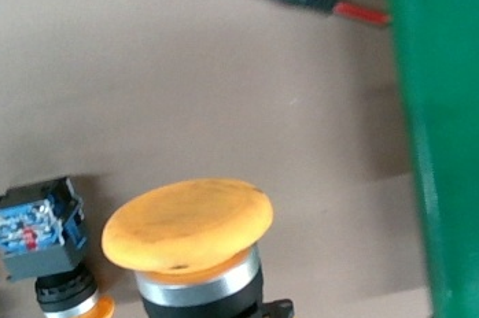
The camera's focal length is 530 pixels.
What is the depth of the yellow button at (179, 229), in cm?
12.6
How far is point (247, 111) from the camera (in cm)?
25.2
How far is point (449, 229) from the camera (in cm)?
20.3
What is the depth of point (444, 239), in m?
0.205
